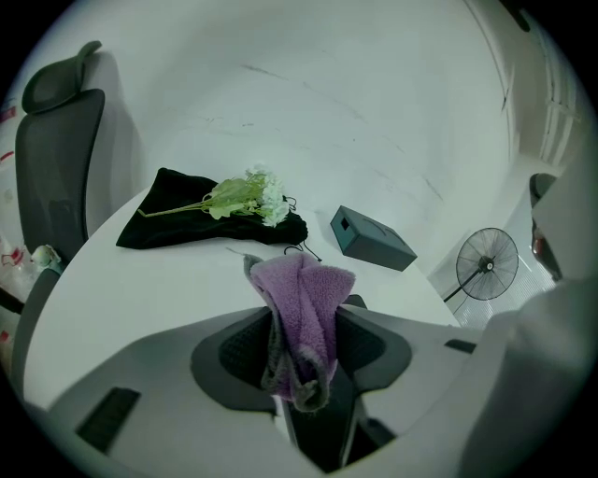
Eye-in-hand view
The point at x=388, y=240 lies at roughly 34 cm from the camera.
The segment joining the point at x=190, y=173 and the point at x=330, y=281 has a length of 42 cm.
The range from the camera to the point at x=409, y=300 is 28 cm.
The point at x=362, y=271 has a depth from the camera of 30 cm.
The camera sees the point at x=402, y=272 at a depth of 38 cm.
